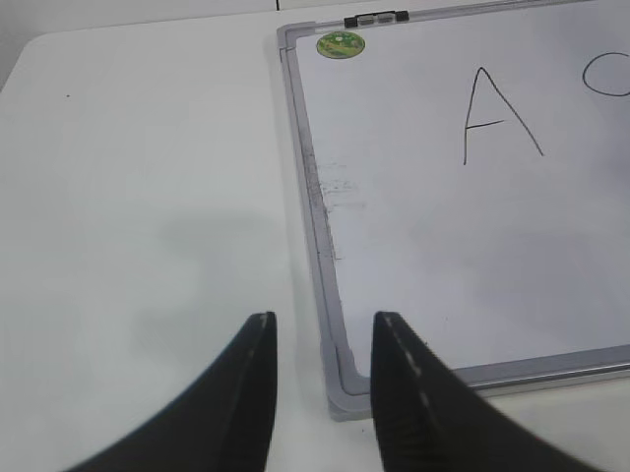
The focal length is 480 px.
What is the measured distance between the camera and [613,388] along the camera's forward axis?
0.996 feet

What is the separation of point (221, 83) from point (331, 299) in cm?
29.3

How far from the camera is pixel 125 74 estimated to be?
546 mm

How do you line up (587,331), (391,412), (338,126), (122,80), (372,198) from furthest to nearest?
(122,80), (338,126), (372,198), (587,331), (391,412)

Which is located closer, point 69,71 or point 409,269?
point 409,269

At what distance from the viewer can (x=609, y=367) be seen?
0.31 meters

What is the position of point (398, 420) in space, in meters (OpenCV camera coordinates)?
(0.015, 0.037, 0.090)

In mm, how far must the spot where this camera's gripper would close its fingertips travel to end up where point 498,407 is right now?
228

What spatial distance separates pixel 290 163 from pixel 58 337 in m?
0.23

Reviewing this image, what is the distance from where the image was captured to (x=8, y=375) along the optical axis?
0.33 metres

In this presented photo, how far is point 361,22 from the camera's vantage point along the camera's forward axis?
57.5 cm

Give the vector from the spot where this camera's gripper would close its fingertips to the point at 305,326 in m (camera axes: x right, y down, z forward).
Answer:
(-0.009, 0.044, 0.221)

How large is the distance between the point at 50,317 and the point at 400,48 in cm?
42.9

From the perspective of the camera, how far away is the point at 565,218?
15.03 inches

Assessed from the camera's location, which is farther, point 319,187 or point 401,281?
point 319,187

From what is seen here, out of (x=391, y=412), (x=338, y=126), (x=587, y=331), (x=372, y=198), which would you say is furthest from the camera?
(x=338, y=126)

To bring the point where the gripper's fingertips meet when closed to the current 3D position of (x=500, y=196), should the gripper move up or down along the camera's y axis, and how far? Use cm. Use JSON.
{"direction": "up", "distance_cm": 5.1}

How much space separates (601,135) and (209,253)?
0.36 metres

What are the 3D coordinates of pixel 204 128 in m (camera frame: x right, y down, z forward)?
(-0.110, -0.091, 0.481)

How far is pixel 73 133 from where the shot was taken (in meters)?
0.49

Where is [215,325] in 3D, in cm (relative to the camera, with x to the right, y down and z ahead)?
(-7.1, 7.6, 34.6)

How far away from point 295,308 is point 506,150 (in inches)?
9.29

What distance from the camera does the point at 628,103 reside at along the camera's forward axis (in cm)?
46.0

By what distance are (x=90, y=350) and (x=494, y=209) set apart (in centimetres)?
32.1

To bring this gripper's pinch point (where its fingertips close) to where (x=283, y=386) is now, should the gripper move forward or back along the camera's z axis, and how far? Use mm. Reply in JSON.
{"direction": "forward", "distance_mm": 196}

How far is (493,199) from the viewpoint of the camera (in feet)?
1.30

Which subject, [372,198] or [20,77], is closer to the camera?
[372,198]
